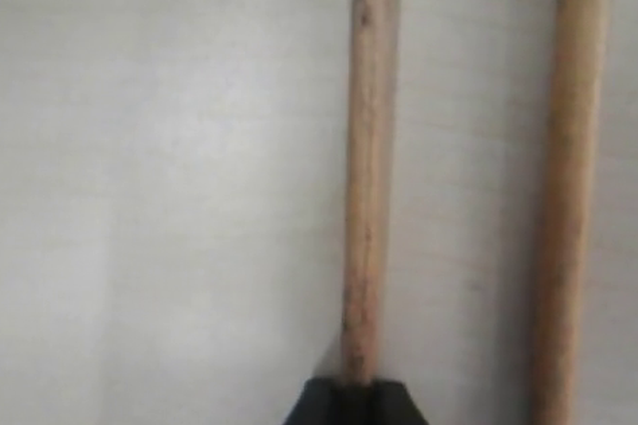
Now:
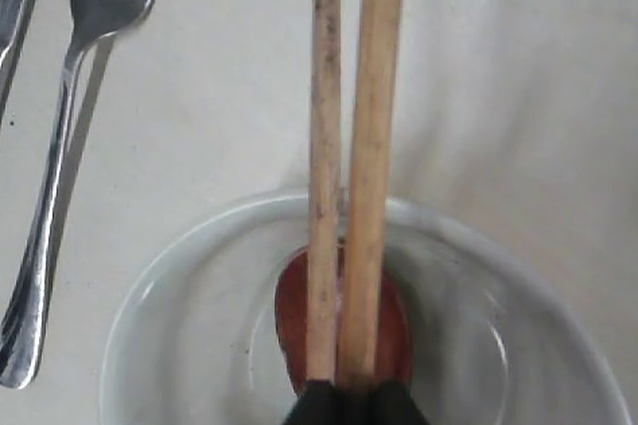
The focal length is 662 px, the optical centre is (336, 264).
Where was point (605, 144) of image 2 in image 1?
out of view
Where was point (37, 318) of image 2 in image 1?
out of view
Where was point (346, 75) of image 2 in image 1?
out of view
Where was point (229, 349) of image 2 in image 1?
out of view
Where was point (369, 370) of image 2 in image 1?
moved
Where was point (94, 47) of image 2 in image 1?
out of view
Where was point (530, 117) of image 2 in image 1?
out of view
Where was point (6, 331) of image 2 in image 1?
out of view
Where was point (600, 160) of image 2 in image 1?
out of view
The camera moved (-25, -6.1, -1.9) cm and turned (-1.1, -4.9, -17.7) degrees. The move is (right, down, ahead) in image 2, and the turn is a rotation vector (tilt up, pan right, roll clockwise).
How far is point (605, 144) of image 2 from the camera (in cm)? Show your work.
Match in image 1: out of view, so can't triangulate
Depth by eye ≈ 16.8 cm
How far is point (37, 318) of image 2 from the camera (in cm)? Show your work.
Match in image 1: out of view, so can't triangulate
Depth by eye ≈ 24.1 cm
